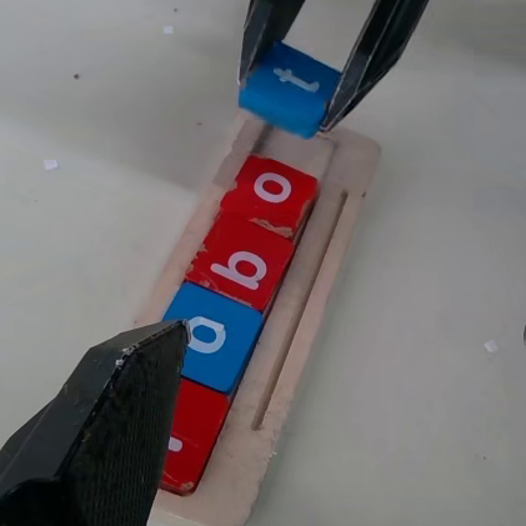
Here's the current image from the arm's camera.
To grasp the red letter block located at (272, 194), the gripper must open about 0.031 m.
